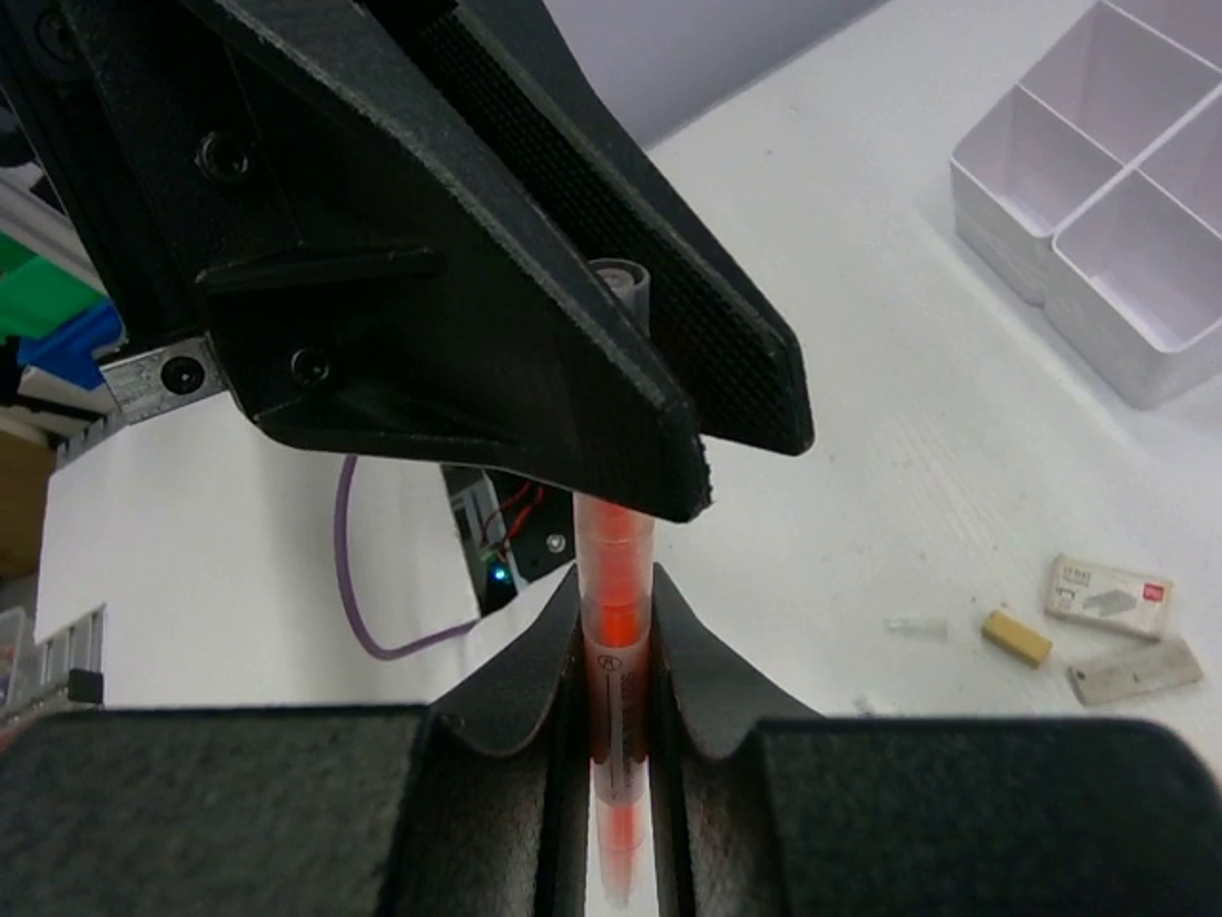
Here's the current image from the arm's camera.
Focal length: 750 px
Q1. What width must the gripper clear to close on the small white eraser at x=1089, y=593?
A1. 31 mm

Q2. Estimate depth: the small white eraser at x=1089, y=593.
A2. 390 mm

